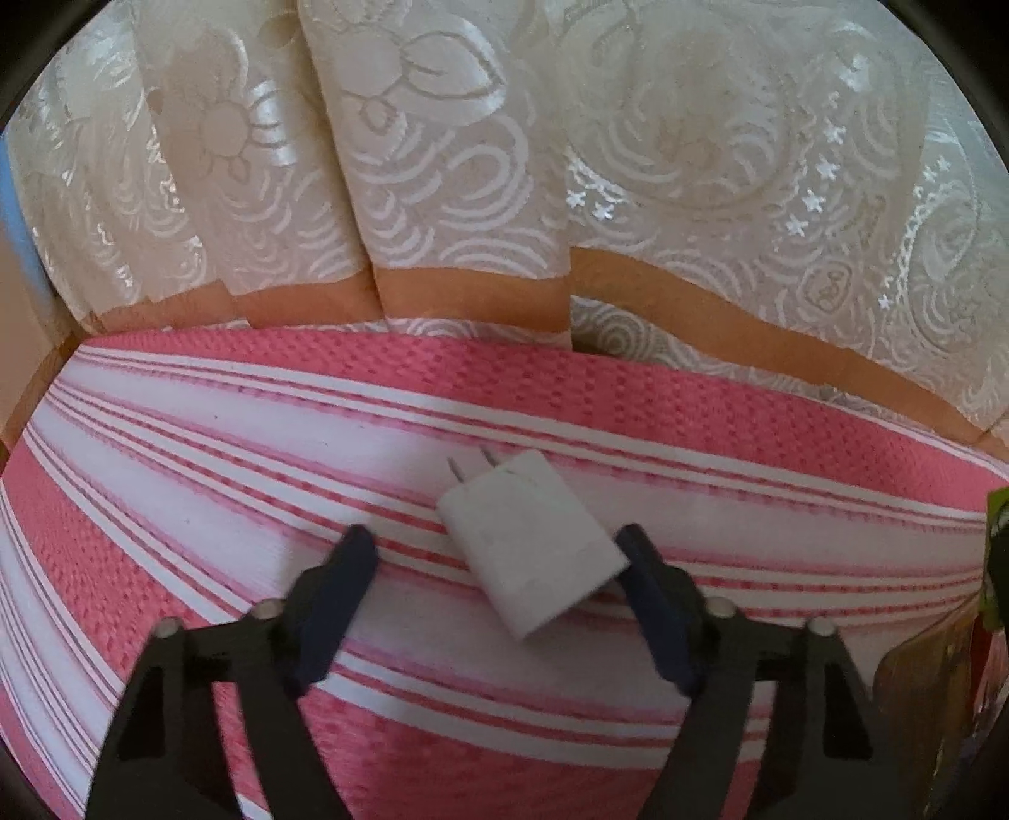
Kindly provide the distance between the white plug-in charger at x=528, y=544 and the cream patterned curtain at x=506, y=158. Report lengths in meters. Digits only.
0.118
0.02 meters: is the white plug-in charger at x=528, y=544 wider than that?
yep
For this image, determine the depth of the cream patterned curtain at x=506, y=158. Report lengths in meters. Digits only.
0.101
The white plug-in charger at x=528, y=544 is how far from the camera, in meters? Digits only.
0.103
